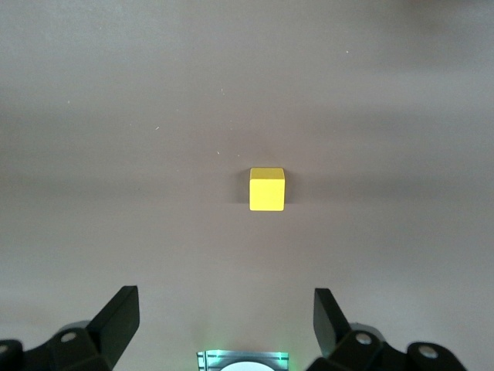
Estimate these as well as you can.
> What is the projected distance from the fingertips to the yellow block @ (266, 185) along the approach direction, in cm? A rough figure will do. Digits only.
26
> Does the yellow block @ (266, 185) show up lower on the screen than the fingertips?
no
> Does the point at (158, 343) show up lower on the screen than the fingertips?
yes
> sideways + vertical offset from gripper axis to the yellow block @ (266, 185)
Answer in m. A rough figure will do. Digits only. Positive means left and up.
[-0.04, 0.03]
